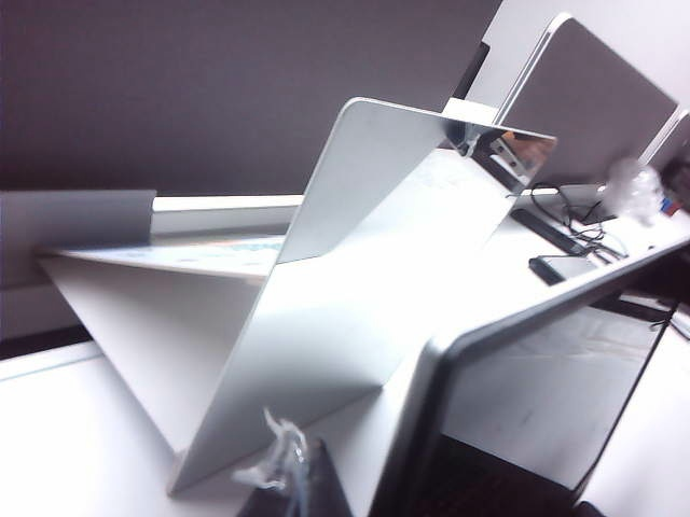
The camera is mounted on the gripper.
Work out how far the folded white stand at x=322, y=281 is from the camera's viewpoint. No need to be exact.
Around 22 centimeters.

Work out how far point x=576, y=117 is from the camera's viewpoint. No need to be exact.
Around 87 centimeters.

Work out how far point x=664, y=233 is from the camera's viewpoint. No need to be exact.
Around 133 centimeters.

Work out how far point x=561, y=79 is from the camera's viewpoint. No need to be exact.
Around 76 centimeters.

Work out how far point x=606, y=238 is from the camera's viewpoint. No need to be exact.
Around 106 centimeters.

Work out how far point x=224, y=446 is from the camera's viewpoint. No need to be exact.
Around 27 centimeters.

